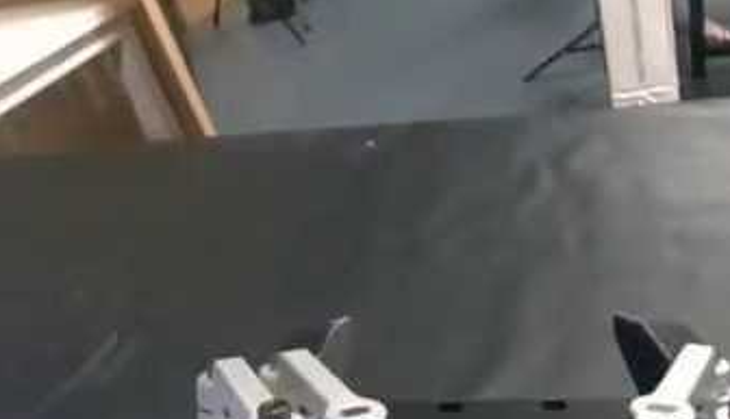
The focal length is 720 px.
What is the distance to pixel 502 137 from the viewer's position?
48.2 centimetres

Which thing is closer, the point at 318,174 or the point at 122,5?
the point at 318,174

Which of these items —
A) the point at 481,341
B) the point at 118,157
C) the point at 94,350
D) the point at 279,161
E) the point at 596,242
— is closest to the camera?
the point at 481,341

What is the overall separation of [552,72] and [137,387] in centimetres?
221.6

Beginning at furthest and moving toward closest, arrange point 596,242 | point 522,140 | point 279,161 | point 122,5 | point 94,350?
point 122,5, point 279,161, point 522,140, point 94,350, point 596,242

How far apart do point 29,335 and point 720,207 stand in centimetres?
39.6

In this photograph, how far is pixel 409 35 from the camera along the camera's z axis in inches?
120.18

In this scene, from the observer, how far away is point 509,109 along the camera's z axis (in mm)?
2248

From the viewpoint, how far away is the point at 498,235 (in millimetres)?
397

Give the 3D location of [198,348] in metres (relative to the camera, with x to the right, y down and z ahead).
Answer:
(-0.085, 0.072, 0.391)

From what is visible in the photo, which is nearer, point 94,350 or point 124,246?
point 94,350

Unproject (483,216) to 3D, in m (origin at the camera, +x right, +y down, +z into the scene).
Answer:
(0.070, 0.004, 0.417)

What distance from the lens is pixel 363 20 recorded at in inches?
132.94

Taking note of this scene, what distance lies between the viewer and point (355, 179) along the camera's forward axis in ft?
1.610

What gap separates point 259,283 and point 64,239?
185 millimetres

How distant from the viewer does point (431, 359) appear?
336 mm

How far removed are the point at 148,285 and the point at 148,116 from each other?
964mm

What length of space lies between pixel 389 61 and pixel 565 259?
2579 millimetres

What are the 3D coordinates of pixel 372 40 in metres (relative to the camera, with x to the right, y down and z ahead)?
(0.039, -0.745, 3.116)

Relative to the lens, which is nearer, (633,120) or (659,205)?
(659,205)

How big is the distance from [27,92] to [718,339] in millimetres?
1036

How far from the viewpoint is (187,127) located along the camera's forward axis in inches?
51.92

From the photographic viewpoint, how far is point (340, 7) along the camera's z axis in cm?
364.4
